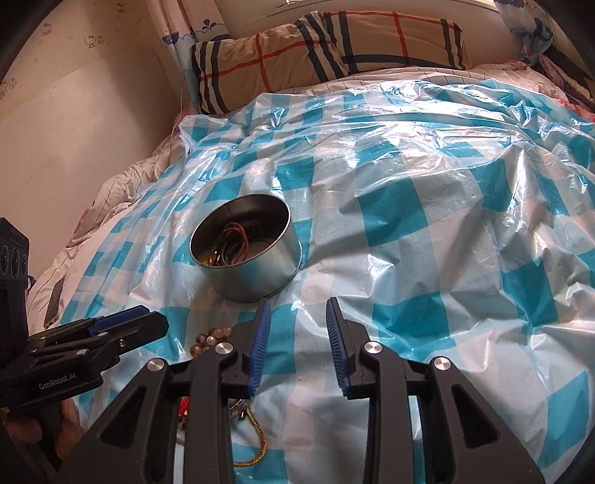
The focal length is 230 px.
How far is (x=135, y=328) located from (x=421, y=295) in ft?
0.633

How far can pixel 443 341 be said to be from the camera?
0.394ft

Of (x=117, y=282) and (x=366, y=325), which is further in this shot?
(x=117, y=282)

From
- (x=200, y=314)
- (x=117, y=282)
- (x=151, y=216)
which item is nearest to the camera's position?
(x=200, y=314)

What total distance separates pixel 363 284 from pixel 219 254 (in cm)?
14.1

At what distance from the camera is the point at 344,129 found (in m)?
0.331

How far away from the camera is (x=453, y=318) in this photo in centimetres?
12.5

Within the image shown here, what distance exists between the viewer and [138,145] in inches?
31.39

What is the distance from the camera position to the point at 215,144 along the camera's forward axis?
594 mm

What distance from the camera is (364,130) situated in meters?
0.314

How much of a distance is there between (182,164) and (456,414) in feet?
2.217

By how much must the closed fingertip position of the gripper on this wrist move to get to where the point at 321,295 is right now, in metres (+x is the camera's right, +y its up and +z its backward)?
(0.016, 0.002, -0.045)

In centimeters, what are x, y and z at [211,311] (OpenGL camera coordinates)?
(-8.2, -5.8, -19.8)

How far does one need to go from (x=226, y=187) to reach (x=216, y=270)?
0.664ft

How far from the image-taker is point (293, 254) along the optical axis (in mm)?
203

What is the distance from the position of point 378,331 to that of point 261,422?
3.86 inches

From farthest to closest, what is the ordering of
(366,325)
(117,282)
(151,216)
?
(151,216), (117,282), (366,325)

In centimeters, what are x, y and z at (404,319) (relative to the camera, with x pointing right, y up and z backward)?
(7.4, -4.9, -14.4)

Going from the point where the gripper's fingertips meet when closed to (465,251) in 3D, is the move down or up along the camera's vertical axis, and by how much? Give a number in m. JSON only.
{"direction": "up", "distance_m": 0.036}

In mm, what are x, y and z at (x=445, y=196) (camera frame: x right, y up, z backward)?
(122, 45, -159)

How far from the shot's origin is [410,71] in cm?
51.5

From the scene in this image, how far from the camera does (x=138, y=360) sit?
0.156m

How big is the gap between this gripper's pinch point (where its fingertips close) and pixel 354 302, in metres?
0.051

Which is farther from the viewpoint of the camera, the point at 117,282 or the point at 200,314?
the point at 117,282

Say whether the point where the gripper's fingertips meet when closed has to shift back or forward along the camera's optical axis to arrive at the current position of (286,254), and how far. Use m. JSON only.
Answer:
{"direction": "forward", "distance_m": 0.061}

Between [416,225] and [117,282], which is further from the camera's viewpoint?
[117,282]

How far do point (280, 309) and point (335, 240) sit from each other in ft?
0.268
